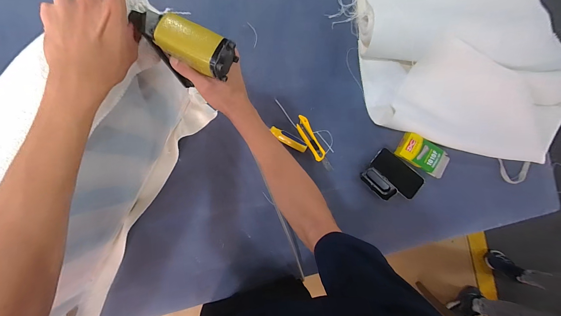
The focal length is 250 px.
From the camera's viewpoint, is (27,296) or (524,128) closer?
(27,296)

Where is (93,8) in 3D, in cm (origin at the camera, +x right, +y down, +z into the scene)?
(-20.5, -16.3, 27.6)

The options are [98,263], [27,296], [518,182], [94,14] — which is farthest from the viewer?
[518,182]

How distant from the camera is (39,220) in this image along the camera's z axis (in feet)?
0.734

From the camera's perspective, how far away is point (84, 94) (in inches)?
10.24

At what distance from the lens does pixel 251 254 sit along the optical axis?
2.309 feet

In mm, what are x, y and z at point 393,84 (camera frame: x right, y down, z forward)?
(323, -209, 717)

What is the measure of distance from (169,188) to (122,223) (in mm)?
139

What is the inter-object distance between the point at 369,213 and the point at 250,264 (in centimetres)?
37.8

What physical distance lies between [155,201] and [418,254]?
165.9 cm

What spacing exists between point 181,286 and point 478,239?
152.6 cm

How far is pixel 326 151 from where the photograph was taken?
72.6 cm

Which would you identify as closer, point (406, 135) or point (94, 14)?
point (94, 14)

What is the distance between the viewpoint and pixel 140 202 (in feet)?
2.177

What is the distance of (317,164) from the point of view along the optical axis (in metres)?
0.720

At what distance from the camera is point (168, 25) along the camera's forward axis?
0.304 m

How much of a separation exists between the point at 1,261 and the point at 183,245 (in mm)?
510

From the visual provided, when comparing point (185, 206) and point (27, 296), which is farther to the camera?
point (185, 206)

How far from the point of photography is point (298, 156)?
72.2cm

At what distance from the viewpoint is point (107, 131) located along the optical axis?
0.407 metres

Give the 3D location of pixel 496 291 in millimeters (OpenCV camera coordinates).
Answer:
(1219, 753, 1422)

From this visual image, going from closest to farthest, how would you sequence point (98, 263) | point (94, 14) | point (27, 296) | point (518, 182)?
1. point (27, 296)
2. point (94, 14)
3. point (98, 263)
4. point (518, 182)

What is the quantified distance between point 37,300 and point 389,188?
2.368ft
